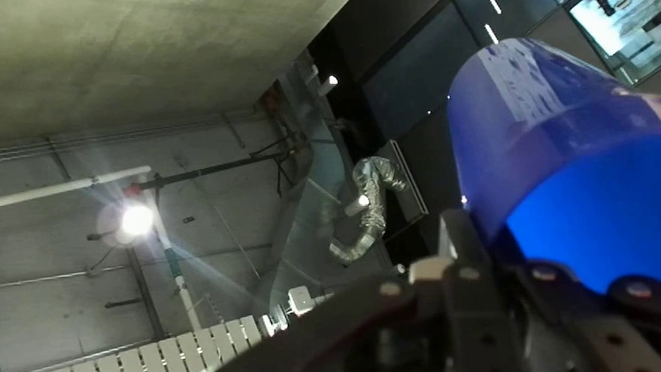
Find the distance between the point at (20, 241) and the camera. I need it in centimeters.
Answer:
394.4 centimeters or so.
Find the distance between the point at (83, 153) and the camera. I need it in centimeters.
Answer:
459.7 centimeters or so.
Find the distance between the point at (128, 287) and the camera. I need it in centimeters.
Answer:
413.0 centimeters or so.
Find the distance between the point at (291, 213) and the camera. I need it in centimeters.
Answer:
520.0 centimeters or so.
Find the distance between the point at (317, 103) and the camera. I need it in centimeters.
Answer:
567.2 centimeters or so.
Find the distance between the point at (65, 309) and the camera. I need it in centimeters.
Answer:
385.6 centimeters or so.
